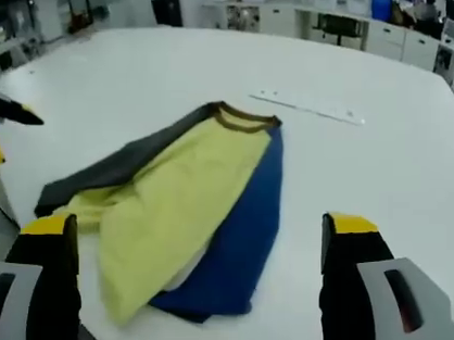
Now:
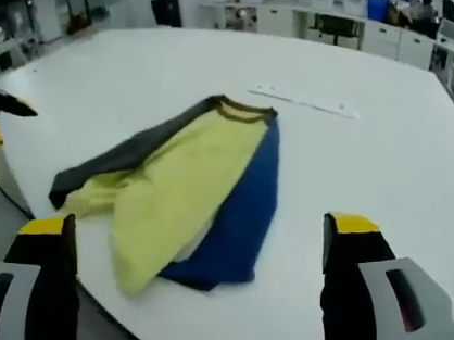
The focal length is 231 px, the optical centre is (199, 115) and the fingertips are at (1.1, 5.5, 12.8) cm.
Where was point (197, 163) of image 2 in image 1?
[192, 178]
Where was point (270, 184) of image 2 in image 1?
[273, 202]
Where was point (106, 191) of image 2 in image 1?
[95, 209]
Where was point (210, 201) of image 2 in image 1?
[206, 222]
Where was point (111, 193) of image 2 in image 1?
[99, 211]
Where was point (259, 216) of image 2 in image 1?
[259, 239]
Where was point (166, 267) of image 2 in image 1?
[157, 295]
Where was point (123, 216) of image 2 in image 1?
[111, 237]
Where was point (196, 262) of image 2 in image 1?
[188, 291]
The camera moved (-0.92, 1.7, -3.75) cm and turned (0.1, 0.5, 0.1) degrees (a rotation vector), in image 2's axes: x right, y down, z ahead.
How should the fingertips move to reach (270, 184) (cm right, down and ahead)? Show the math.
Same point in image 1: (273, 202)
Lens distortion: too large to triangulate
Estimated depth ≈ 33.1 cm
Right of the camera ≈ 11.0 cm
Down from the camera ≈ 10.5 cm
From the fingertips = (right, down, depth) − fingertips = (11.0, 10.5, 33.1) − (1.1, 5.5, 12.8) = (9.9, 5.0, 20.3) cm
Between the fingers? no
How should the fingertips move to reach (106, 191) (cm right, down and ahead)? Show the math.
Same point in image 1: (95, 209)
Lens distortion: too large to triangulate
Estimated depth ≈ 33.1 cm
Right of the camera ≈ -14.6 cm
Down from the camera ≈ 12.0 cm
From the fingertips = (right, down, depth) − fingertips = (-14.6, 12.0, 33.1) − (1.1, 5.5, 12.8) = (-15.7, 6.5, 20.3) cm
Between the fingers? no
